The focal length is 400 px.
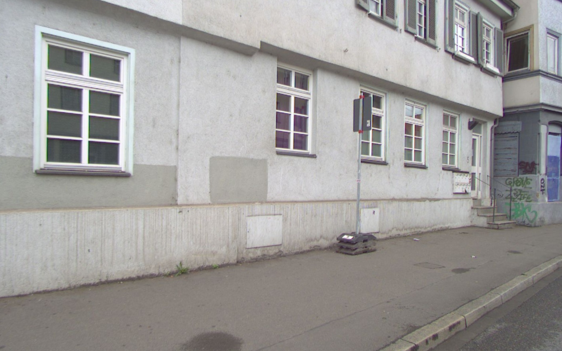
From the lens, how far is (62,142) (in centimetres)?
478

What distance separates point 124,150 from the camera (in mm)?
5348

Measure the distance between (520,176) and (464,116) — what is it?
11.6 feet

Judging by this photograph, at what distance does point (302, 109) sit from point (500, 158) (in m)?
9.96

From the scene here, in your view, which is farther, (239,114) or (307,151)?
(307,151)

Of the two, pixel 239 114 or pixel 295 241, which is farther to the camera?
pixel 295 241

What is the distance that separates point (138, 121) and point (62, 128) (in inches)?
38.7

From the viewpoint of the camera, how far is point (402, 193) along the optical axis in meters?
10.2

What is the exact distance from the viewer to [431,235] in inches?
401

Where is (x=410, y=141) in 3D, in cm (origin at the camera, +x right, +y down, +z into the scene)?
(335, -86, 1059)

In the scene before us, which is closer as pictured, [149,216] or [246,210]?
[149,216]

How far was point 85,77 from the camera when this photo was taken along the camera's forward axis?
16.4ft

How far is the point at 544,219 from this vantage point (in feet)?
44.6

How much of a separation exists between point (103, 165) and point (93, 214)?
2.29 ft

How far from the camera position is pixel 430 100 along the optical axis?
11.2 meters

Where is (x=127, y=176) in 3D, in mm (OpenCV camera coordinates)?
(-2101, 8, 5276)

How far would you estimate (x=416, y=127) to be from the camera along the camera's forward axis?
11.1 m

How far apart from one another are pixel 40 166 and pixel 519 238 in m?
10.5

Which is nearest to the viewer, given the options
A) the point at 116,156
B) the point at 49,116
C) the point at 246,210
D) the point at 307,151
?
the point at 49,116

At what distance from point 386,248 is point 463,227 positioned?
191 inches

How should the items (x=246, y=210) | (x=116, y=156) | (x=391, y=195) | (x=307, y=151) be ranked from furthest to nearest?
(x=391, y=195), (x=307, y=151), (x=246, y=210), (x=116, y=156)

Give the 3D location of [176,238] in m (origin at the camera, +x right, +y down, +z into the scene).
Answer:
(-1.51, 0.88, 5.60)

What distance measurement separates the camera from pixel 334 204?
320 inches
